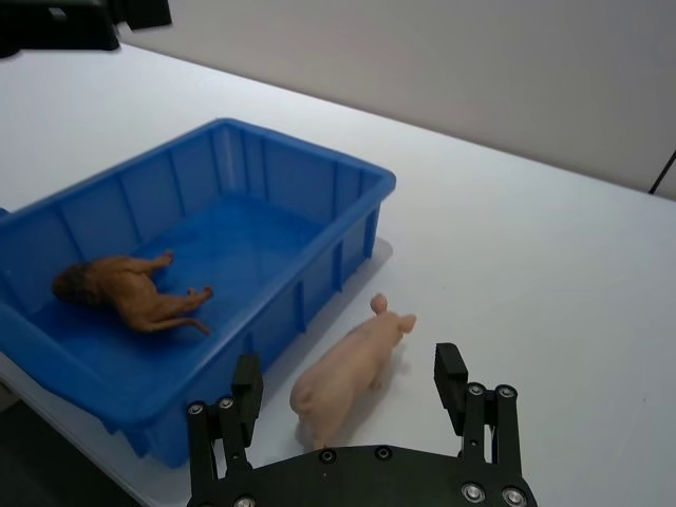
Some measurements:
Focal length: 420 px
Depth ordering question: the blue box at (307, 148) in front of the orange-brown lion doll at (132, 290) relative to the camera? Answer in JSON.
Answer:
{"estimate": false}
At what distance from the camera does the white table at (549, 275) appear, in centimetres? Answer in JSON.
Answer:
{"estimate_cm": 35.1}
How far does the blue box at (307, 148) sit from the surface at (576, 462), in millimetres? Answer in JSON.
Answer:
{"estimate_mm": 282}
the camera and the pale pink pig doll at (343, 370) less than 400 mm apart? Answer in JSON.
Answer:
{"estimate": true}
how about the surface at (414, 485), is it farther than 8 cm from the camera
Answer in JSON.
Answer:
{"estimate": true}
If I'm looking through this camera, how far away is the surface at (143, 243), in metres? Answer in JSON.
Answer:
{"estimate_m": 0.338}
